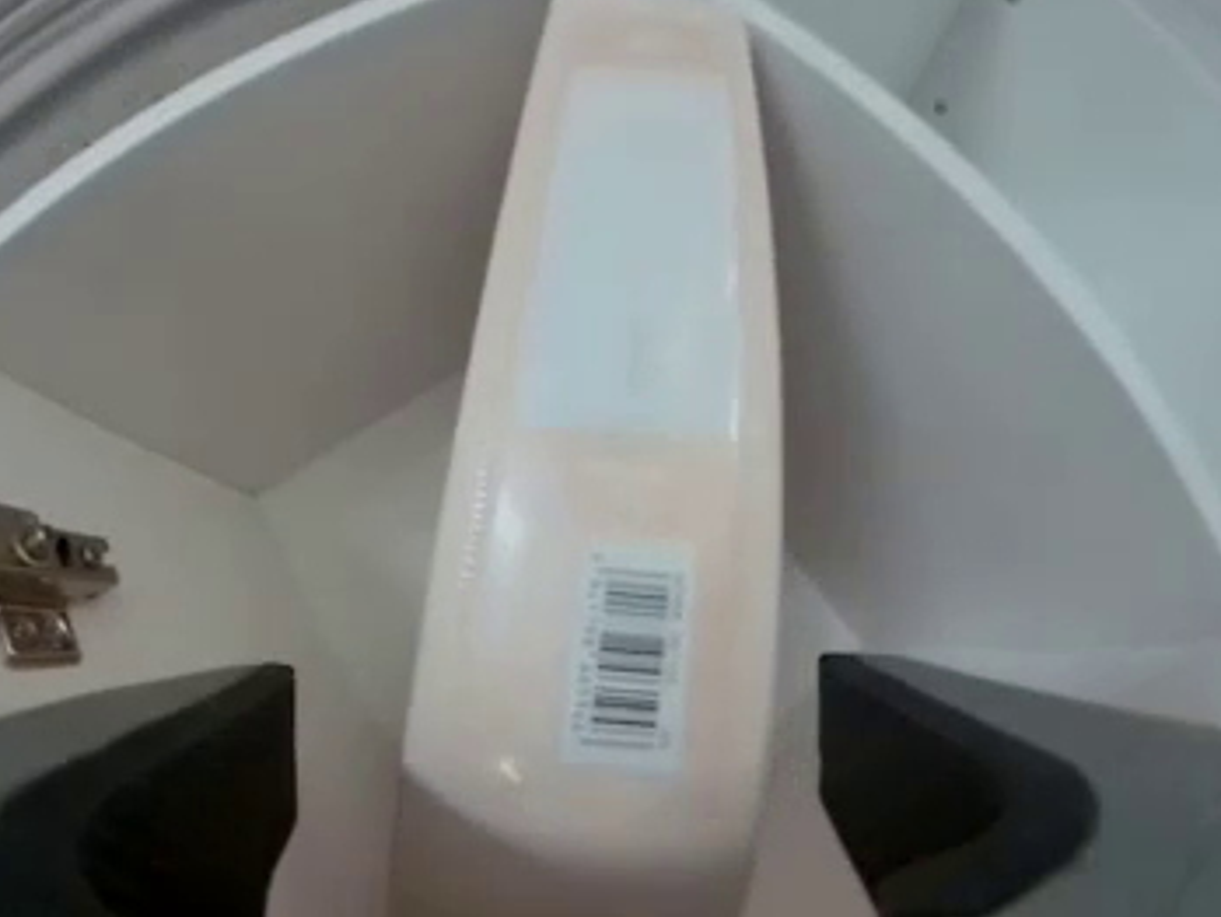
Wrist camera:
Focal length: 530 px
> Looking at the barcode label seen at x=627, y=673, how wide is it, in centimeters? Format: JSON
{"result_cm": 1.7}
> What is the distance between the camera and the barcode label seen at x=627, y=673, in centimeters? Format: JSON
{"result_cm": 7.7}
